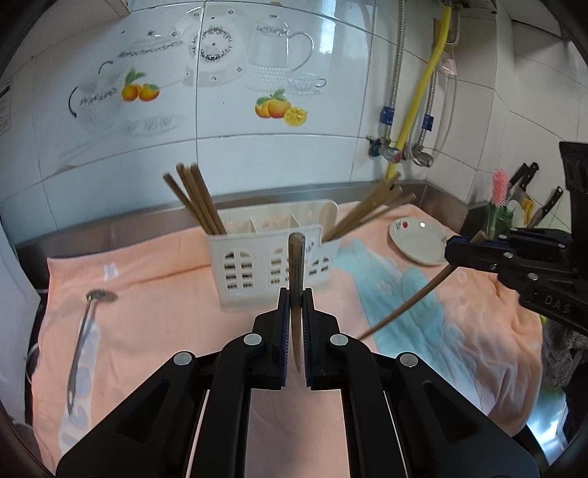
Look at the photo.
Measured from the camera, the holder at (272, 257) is 29.1 centimeters away.
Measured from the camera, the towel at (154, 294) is 32.3 centimeters away.
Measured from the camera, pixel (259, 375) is 6.5 centimeters away.
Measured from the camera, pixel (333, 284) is 40.0 centimeters away.
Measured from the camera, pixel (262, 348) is 7.6 centimeters away.
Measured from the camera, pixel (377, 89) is 39.2 centimeters away.
